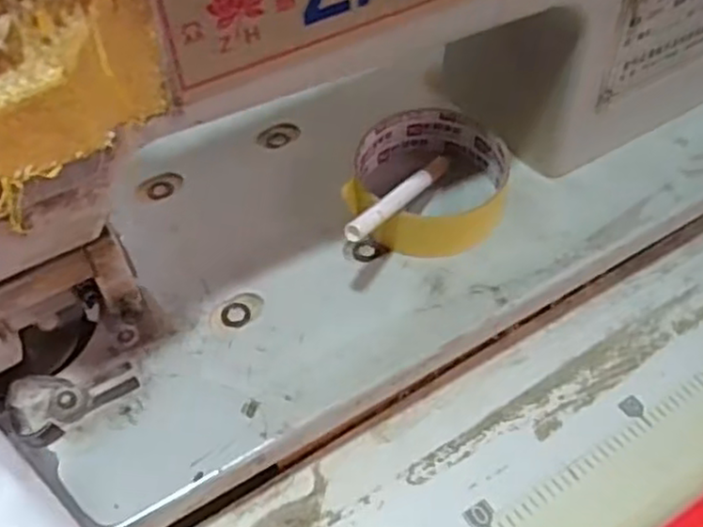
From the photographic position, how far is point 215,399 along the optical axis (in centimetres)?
31.4

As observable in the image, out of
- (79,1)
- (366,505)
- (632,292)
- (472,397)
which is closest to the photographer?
(79,1)

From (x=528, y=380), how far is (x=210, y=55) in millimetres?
242

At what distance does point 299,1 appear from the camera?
0.23 m

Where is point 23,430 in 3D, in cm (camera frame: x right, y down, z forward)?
(-14.0, 7.1, 30.1)

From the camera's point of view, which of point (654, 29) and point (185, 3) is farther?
point (654, 29)

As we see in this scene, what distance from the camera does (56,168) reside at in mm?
210

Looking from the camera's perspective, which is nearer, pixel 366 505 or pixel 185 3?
pixel 185 3

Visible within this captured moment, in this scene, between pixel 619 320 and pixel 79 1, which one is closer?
pixel 79 1

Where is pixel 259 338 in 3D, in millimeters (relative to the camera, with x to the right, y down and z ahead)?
(-43, 35, 333)

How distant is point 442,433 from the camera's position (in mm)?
359

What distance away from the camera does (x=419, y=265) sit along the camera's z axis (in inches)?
14.10

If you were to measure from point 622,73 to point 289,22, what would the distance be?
20.3 centimetres

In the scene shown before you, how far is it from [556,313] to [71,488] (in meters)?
0.27

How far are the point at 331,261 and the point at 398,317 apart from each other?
0.161ft

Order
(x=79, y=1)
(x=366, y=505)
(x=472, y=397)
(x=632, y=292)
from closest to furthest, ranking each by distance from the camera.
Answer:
(x=79, y=1) → (x=366, y=505) → (x=472, y=397) → (x=632, y=292)

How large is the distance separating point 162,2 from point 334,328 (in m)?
0.17

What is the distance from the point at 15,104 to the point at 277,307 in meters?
0.17

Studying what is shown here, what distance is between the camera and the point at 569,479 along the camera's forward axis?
1.123 ft

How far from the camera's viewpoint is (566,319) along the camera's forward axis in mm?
401

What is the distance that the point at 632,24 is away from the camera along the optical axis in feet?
1.10

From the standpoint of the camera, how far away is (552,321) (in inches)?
15.74

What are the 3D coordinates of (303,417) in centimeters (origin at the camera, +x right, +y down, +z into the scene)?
(-2.1, 6.8, 31.0)
